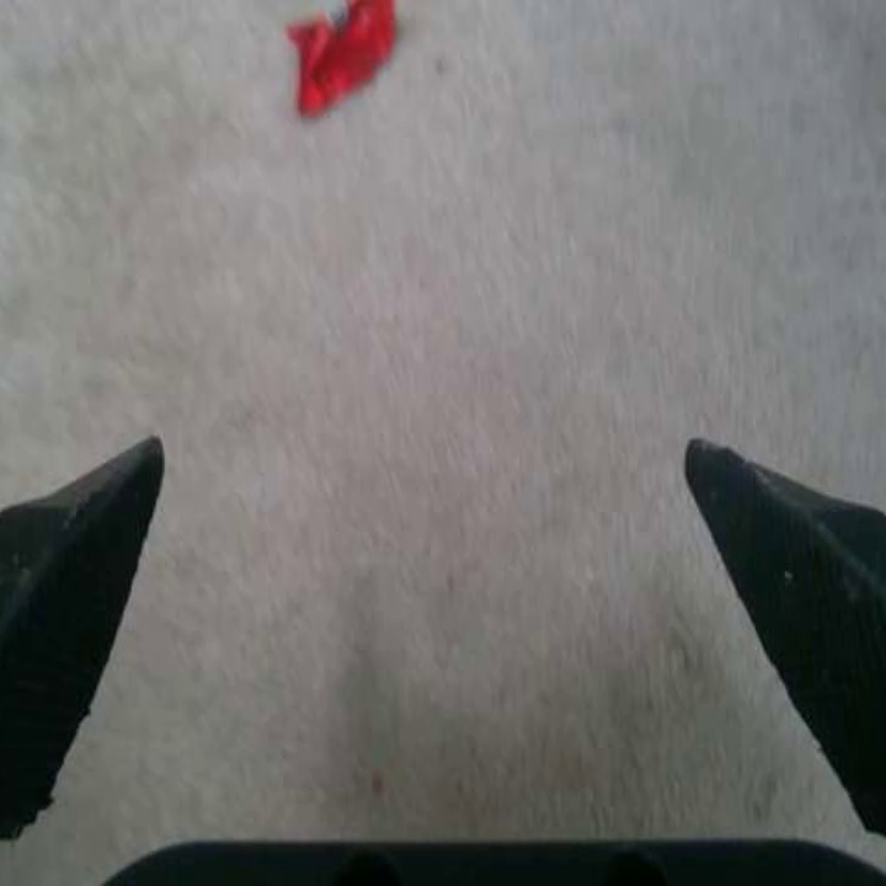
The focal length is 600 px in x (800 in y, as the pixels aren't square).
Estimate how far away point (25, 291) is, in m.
0.280
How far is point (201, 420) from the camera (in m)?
0.249
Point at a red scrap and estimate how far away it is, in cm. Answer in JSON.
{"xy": [341, 49], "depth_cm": 34.6}
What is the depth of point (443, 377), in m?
0.256
